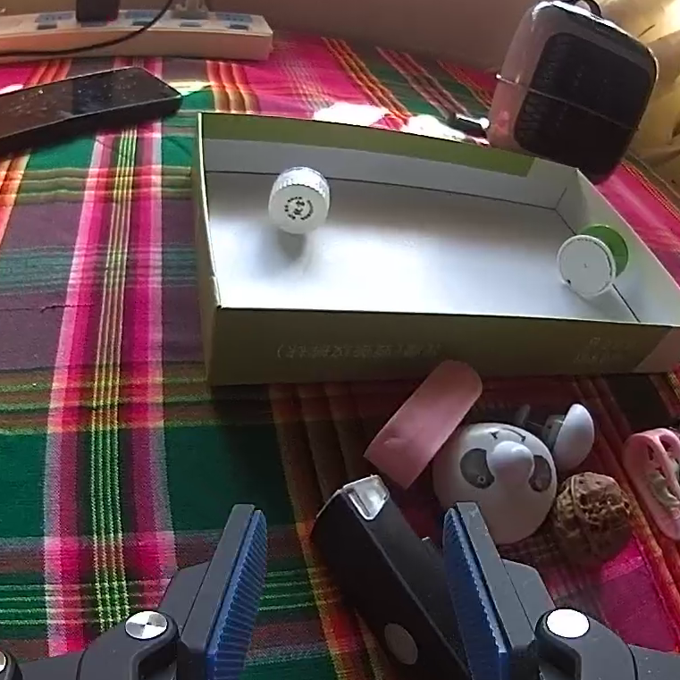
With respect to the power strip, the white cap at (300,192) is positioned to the right in the frame.
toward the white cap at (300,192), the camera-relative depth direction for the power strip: closer
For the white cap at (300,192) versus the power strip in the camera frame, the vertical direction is down.
